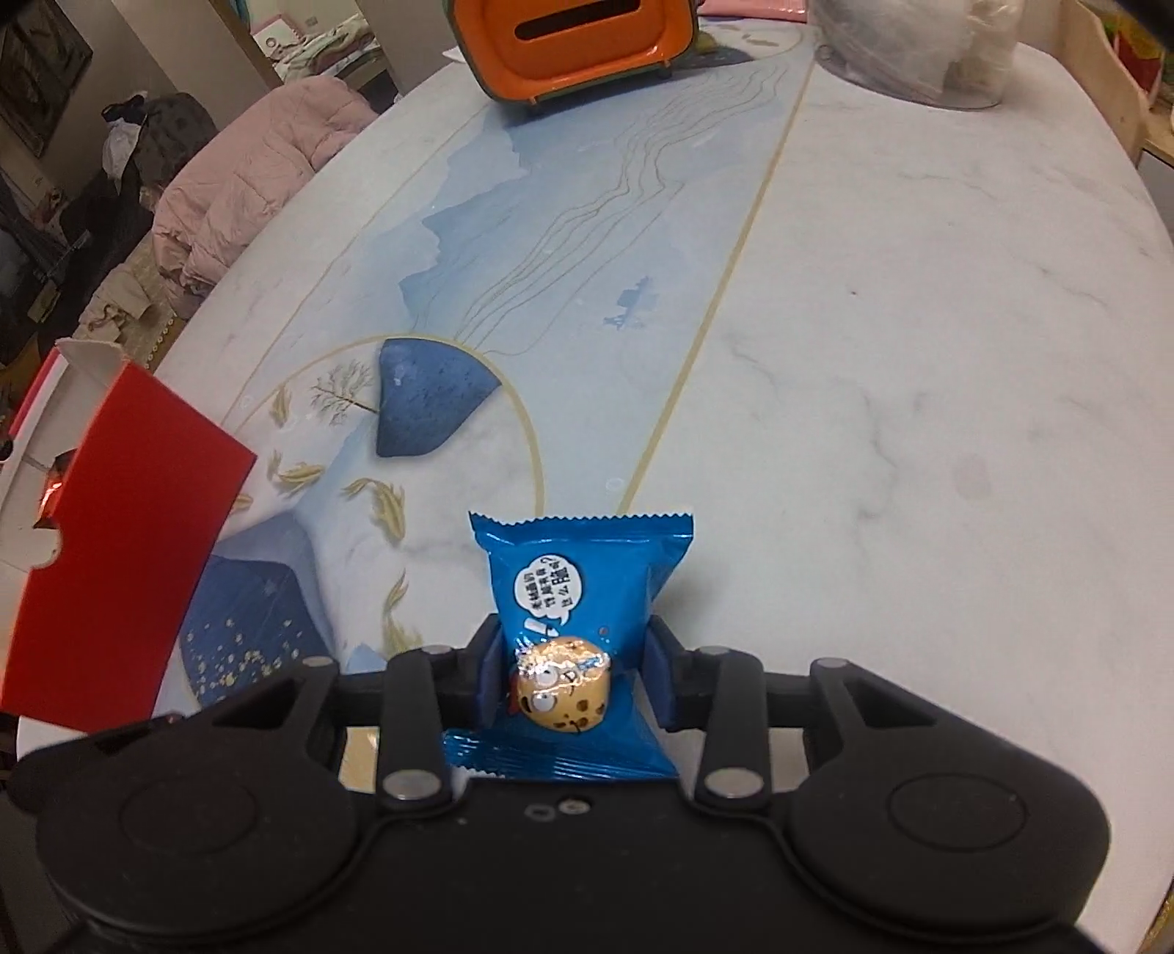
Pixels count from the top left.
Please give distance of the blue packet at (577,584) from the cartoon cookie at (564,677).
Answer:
About 2.5cm
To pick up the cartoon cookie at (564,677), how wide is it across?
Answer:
About 2.2cm
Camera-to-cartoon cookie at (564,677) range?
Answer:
About 12.2cm
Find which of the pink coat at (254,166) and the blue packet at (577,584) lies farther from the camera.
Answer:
The pink coat
